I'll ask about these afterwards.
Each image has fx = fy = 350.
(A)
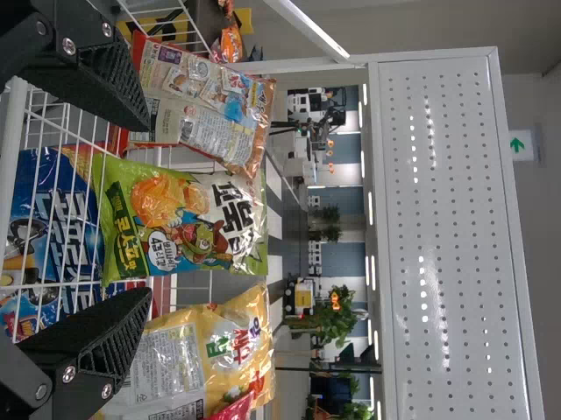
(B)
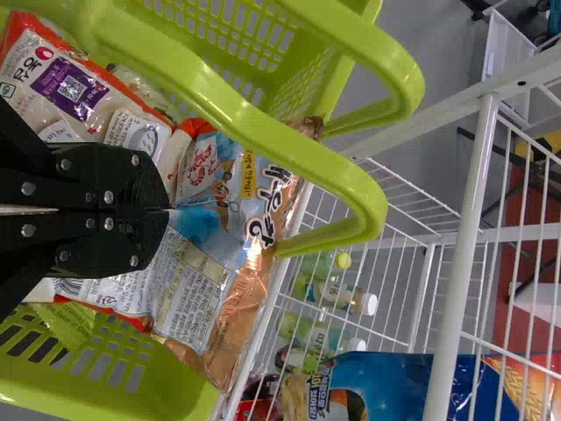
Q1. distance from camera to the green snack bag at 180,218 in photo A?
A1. about 43.7 cm

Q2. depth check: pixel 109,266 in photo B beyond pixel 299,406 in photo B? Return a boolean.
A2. false

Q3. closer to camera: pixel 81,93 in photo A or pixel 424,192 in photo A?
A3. pixel 81,93 in photo A

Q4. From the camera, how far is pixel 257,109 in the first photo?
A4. about 52.4 cm

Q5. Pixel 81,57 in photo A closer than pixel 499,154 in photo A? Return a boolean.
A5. true

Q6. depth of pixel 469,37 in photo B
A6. about 181.0 cm

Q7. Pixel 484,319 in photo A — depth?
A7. about 45.2 cm

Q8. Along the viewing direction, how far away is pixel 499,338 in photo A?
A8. about 44.6 cm

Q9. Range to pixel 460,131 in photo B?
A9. about 171.4 cm

